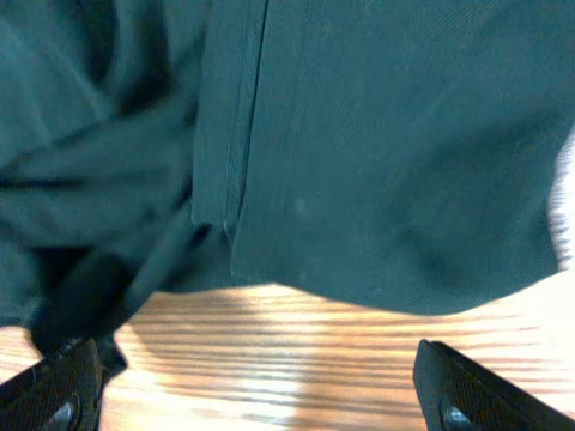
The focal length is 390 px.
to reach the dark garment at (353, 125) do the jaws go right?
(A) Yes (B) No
A
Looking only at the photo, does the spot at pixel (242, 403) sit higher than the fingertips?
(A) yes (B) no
B
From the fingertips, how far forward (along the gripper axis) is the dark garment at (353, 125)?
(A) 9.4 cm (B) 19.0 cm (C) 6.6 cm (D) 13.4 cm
C
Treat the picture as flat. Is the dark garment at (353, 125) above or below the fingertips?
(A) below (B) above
B
